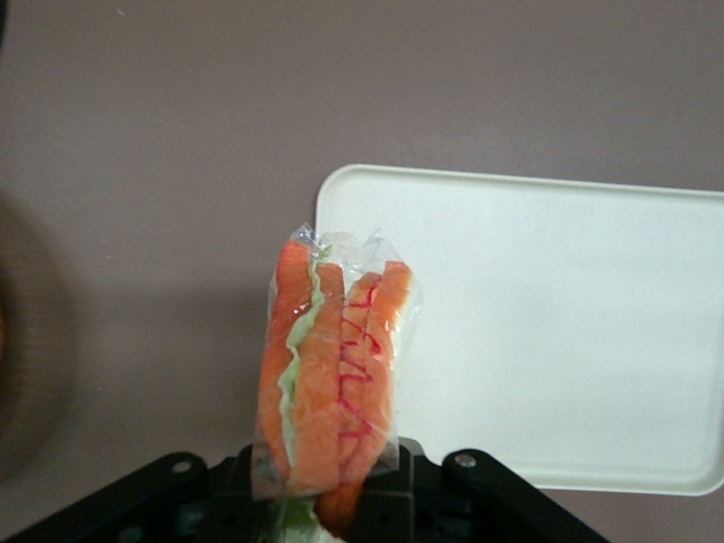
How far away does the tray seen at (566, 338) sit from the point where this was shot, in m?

0.382

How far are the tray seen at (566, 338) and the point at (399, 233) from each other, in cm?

17.3

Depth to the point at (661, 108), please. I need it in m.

0.369

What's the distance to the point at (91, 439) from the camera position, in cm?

38.2

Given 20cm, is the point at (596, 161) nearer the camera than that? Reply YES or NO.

NO

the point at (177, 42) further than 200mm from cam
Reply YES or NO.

YES

